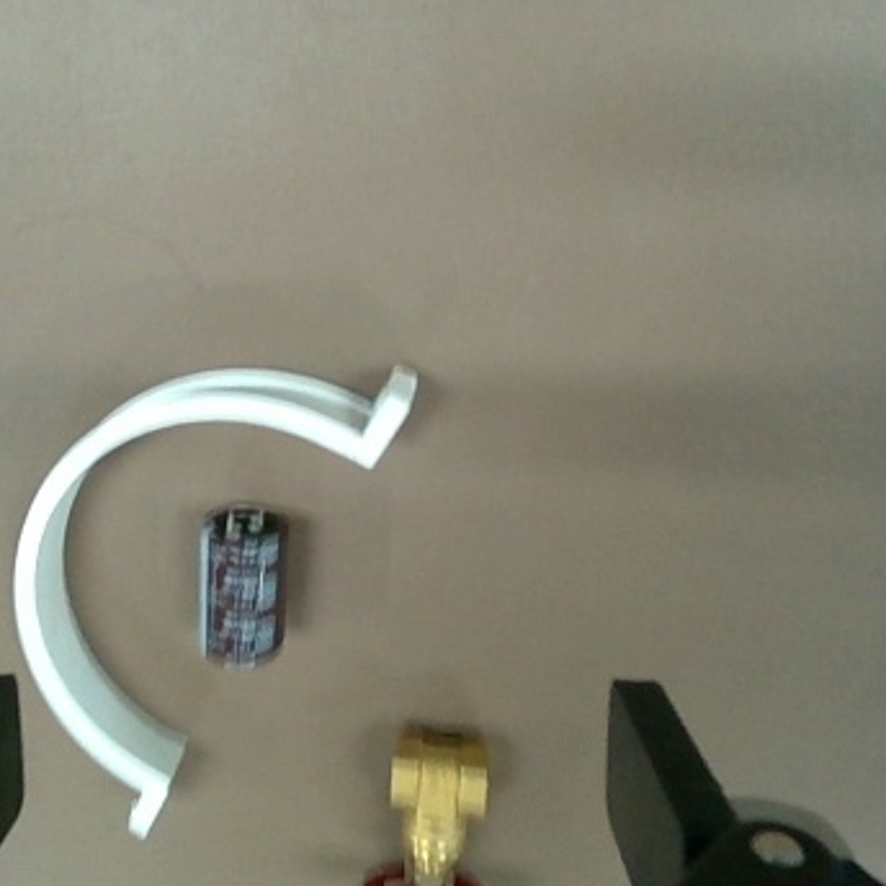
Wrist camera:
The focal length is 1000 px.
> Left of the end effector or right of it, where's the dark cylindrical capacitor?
left
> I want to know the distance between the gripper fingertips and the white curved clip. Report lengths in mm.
162
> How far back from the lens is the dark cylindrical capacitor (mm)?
331
